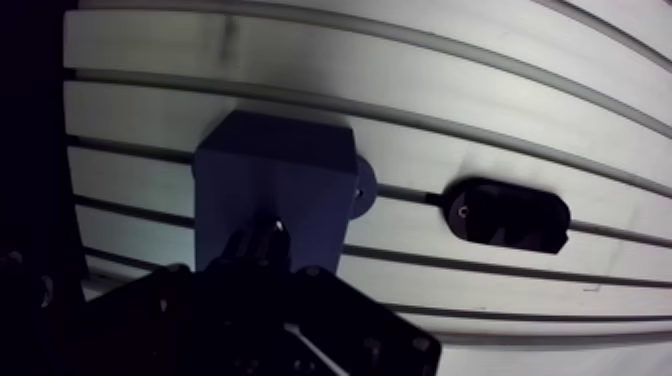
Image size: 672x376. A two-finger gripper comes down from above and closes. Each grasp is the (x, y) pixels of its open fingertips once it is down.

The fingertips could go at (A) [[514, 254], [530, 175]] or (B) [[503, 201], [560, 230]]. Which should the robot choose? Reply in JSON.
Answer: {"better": "A", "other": "slips"}

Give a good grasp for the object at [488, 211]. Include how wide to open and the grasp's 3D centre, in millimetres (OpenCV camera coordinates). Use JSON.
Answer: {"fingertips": [[493, 255], [525, 167]], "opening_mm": 71, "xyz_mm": [123, 11, 246]}

